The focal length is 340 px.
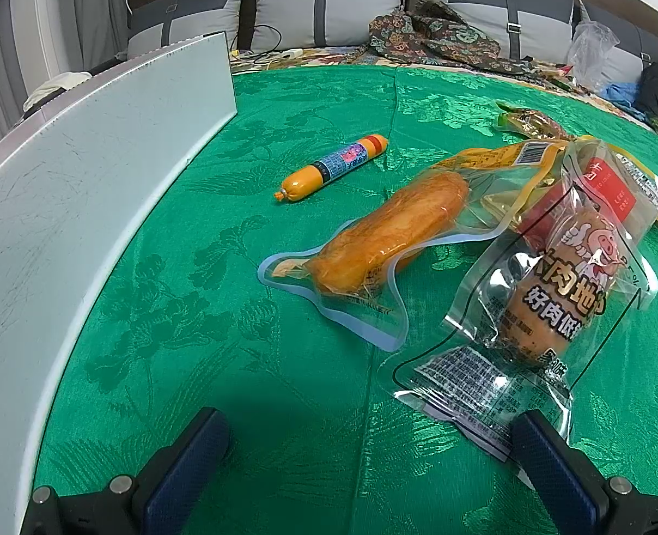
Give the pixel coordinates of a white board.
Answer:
(38, 225)

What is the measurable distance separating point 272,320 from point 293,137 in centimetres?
18.4

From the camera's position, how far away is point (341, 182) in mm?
211

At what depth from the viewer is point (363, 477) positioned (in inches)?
3.66

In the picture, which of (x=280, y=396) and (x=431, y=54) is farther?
(x=431, y=54)

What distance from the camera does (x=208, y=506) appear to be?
0.088 meters

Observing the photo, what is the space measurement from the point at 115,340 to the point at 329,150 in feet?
0.632

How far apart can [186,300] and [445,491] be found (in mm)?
139

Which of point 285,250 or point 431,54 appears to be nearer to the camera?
point 285,250

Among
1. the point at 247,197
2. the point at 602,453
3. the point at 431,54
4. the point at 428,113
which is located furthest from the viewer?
the point at 431,54

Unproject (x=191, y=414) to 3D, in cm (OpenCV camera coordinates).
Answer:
(-5.5, 5.4, 11.4)

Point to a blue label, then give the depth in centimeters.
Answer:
(335, 168), 20.5 centimeters

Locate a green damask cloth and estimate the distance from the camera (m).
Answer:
[310, 486], 0.092 m

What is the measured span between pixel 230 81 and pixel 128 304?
0.861 ft

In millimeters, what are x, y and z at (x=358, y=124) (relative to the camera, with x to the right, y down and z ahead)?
(23, -128, 280)

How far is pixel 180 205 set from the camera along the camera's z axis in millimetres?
214

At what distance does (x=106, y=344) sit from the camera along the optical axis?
0.460ft

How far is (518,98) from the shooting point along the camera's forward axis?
1.191 ft

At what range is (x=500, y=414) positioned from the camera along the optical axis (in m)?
0.100

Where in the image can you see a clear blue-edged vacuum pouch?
[387, 247]

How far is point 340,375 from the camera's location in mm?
120
